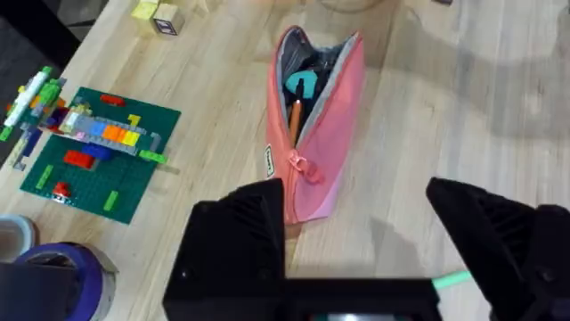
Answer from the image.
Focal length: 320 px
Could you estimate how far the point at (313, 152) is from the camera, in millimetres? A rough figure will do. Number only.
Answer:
319
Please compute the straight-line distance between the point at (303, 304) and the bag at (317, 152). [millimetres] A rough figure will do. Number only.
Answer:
241
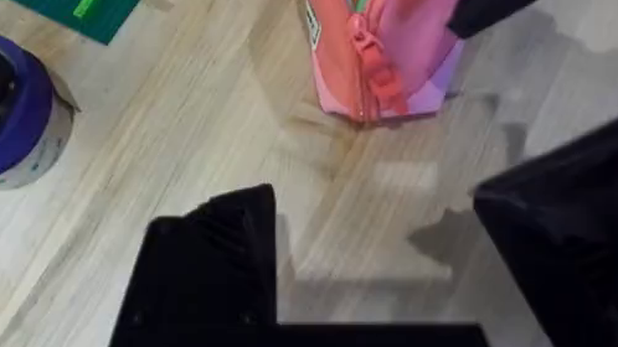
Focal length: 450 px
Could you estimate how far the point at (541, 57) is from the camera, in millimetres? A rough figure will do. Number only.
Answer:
304
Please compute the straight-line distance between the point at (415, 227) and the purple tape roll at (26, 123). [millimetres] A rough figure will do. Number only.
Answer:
250
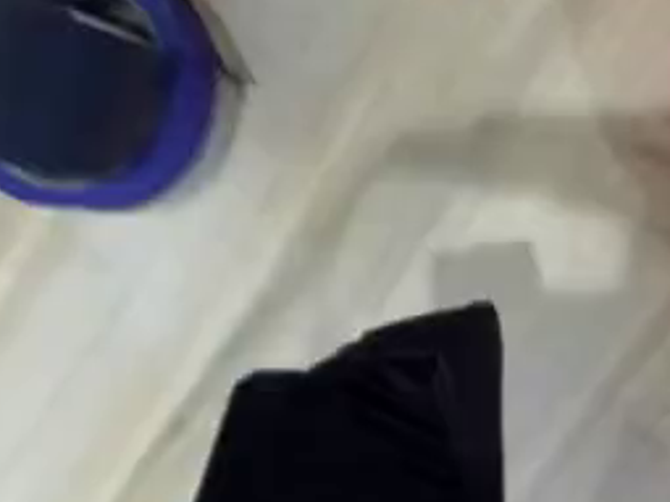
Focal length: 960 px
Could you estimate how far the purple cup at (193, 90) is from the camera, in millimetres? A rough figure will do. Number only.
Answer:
365
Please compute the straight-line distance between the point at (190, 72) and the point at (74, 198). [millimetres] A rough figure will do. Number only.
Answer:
64
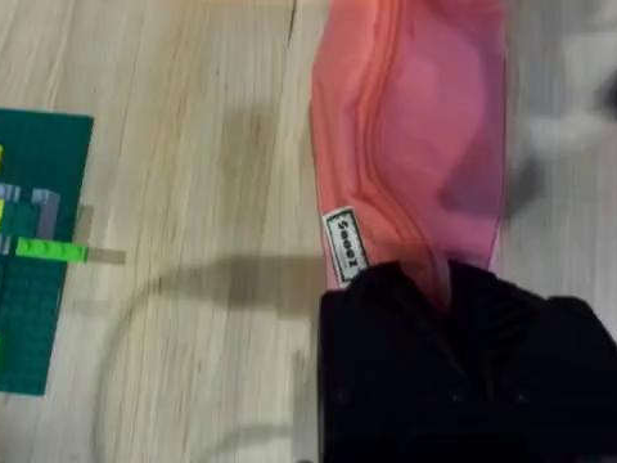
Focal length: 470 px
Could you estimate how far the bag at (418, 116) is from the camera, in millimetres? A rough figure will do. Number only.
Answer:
196
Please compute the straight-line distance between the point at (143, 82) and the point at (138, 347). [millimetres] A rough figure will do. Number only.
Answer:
157
